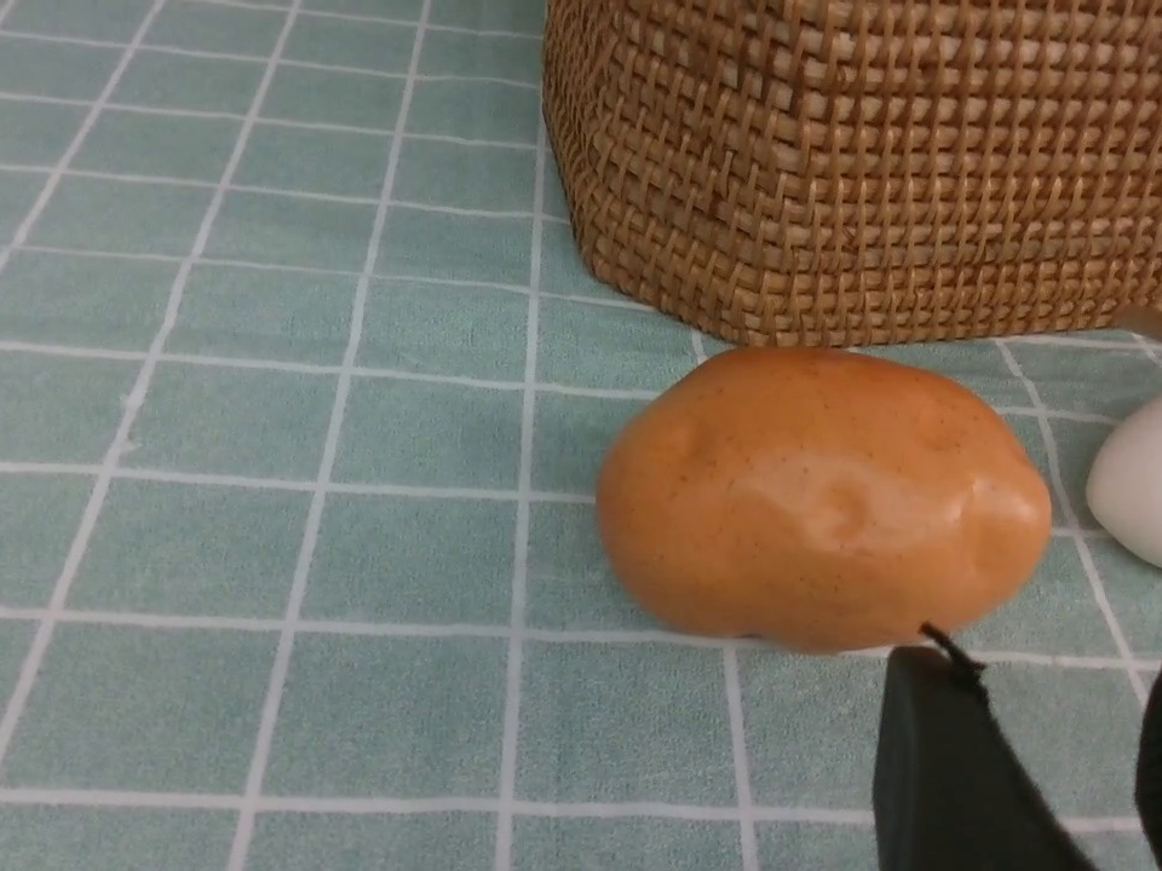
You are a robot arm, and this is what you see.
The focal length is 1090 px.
How long would the potato be if I held it up to a ruler in centimetres? Leave out the unit.
9.2
Would the potato go between two walls 3.9 cm apart?
nope
